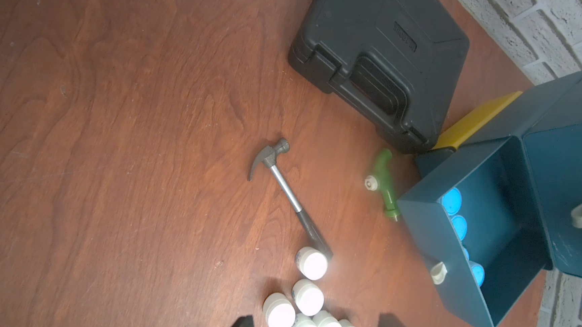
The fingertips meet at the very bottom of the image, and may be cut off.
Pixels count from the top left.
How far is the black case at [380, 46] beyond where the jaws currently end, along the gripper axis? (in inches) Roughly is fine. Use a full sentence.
Along the tool axis, the black case at [380, 46] sits beyond the tool tip by 11 in.
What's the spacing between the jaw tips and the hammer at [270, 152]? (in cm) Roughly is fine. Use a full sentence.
The separation between the fingertips and the hammer at [270, 152] measures 22 cm.
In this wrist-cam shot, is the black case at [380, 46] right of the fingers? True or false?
true
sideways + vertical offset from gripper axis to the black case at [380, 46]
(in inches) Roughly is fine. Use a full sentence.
The sideways and vertical offset from the gripper's axis to the black case at [380, 46] is 3 in to the right and 5 in up.
